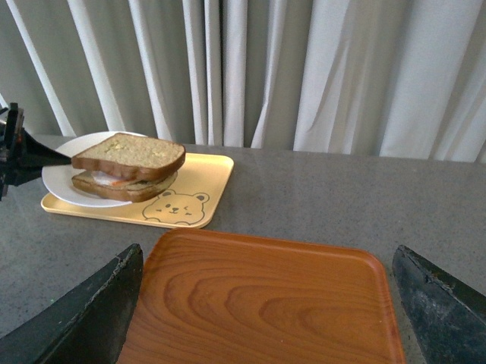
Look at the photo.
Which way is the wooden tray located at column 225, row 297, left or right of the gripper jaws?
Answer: left
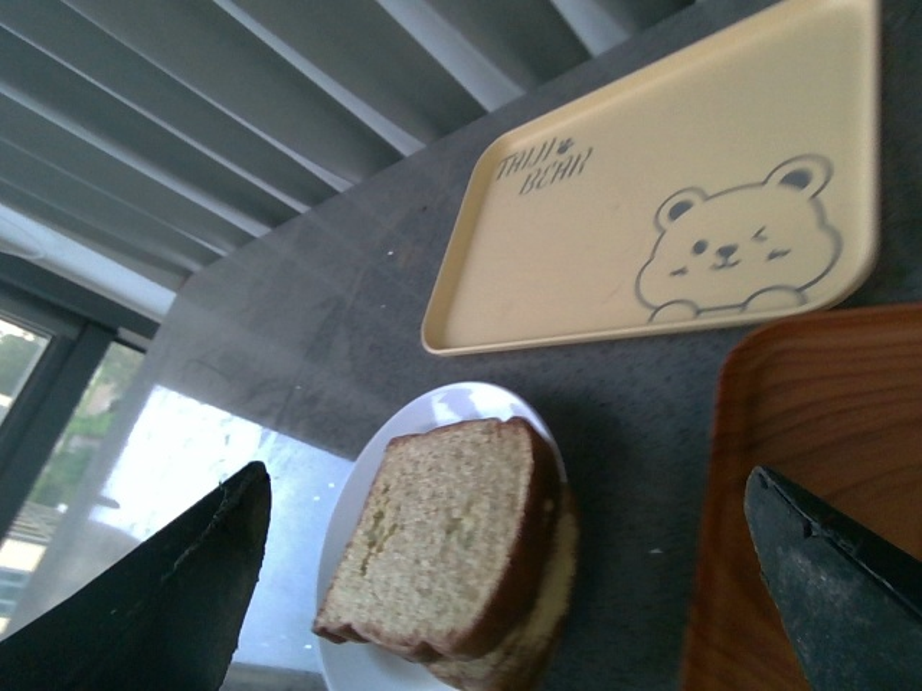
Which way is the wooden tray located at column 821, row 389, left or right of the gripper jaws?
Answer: right
